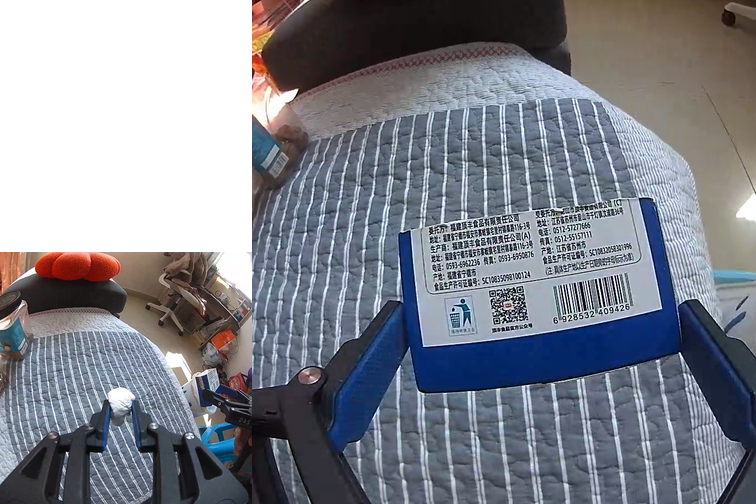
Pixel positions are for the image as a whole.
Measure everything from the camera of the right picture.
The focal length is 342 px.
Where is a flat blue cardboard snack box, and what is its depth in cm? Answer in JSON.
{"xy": [536, 290], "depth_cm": 10.1}
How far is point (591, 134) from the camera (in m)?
0.363
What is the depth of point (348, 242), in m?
0.312
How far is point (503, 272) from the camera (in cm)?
10.3
